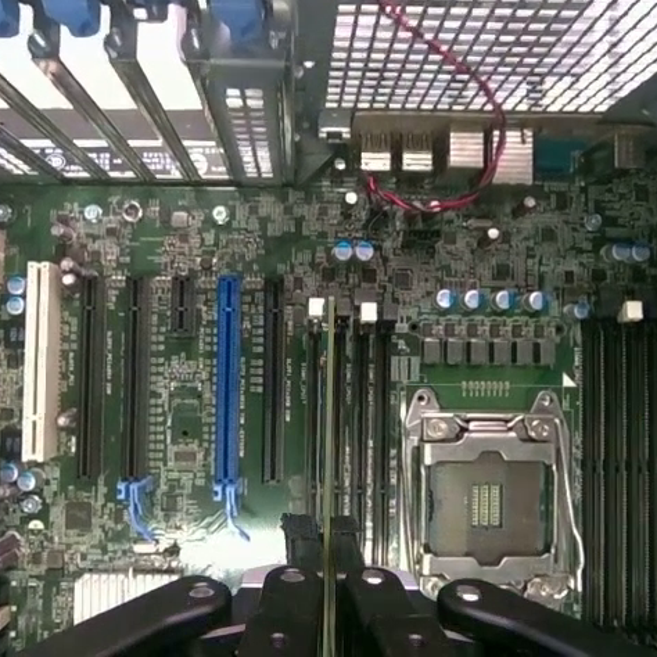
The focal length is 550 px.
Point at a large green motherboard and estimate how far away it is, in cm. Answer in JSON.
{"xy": [151, 248], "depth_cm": 24.8}
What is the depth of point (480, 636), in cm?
8.7
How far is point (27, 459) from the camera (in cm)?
22.9
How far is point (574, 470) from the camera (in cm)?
24.5
